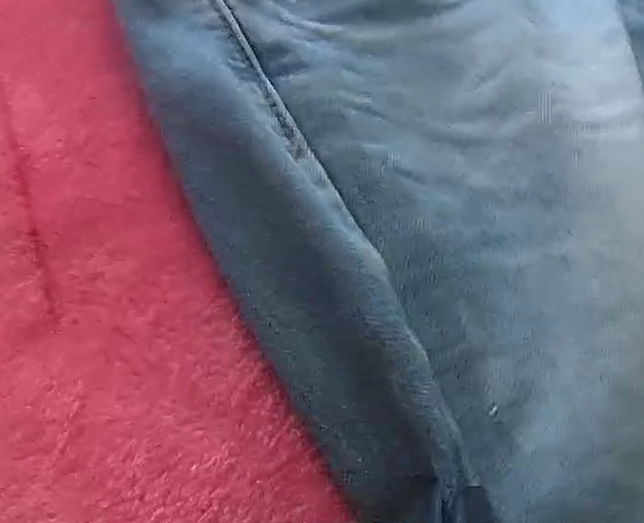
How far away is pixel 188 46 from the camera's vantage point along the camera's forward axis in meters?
0.201

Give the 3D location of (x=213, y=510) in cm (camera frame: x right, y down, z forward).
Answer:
(-2.5, 5.3, 14.8)

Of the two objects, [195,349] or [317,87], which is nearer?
[195,349]

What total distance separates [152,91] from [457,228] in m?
0.094

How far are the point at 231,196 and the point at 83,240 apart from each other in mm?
40

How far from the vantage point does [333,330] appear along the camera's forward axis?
168mm

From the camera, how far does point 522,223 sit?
19.5 centimetres

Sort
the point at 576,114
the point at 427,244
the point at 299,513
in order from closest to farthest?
the point at 299,513, the point at 427,244, the point at 576,114

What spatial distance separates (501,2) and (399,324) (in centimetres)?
15.3

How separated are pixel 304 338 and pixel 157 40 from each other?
100 millimetres

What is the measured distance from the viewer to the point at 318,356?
16.7 cm

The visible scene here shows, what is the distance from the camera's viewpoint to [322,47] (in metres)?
0.217

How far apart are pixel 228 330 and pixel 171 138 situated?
0.057 meters

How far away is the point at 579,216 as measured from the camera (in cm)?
19.9

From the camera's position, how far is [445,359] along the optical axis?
0.173 m

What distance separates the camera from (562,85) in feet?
0.751

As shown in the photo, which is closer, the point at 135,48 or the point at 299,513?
the point at 299,513

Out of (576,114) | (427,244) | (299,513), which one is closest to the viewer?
(299,513)

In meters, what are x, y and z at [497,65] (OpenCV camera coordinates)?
(0.058, -0.068, 0.231)

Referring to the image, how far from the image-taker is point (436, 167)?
201 millimetres

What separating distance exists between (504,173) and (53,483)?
0.149 meters

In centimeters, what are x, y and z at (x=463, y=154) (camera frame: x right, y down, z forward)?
(4.1, -3.2, 20.6)

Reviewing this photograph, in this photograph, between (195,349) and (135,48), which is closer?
(195,349)
